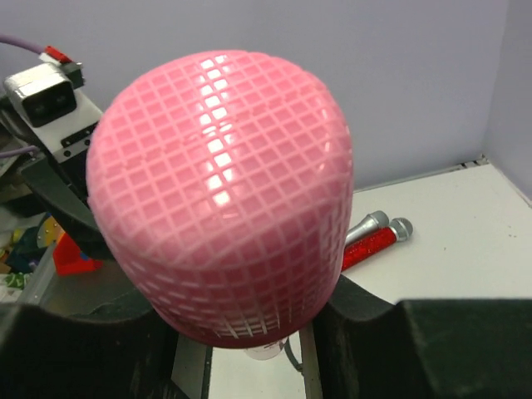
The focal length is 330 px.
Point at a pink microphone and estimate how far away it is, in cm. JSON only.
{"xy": [220, 168], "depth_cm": 5.7}
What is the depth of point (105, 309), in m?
0.073
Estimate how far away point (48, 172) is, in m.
0.264
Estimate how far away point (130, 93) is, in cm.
6.9
